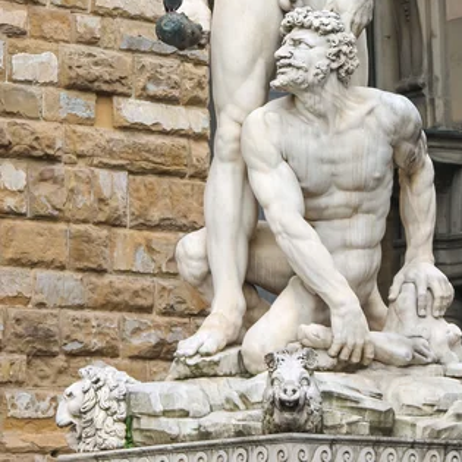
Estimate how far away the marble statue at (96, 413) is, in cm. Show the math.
Edge pixels: (96, 362), (96, 451)
Real span ~ 30.7 cm
Apparent span = 451 - 362 = 89 px
Focal length ~ 3480 px
Distance = focal length * real span / apparent span = 3480 * 30.7 / 89 = 1200.4 cm
